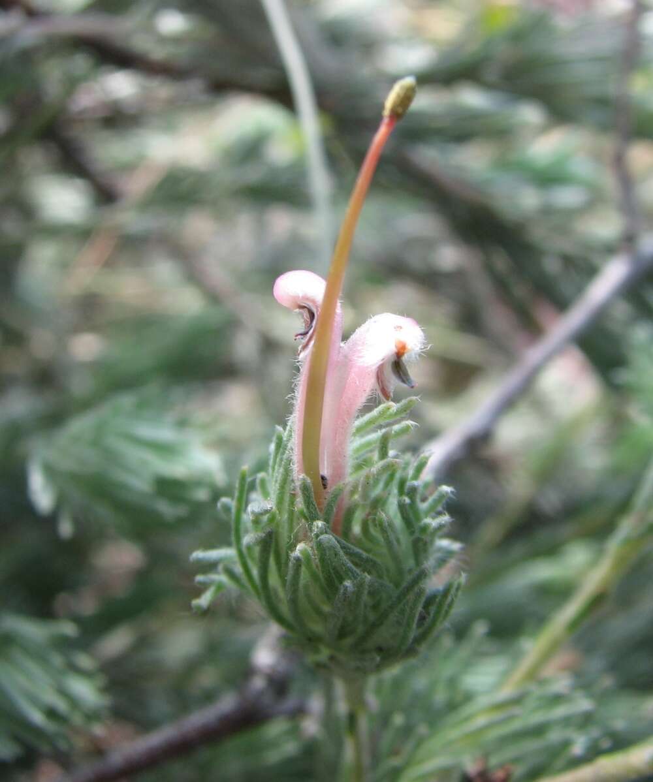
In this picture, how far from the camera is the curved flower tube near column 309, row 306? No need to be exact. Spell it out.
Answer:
Six centimetres
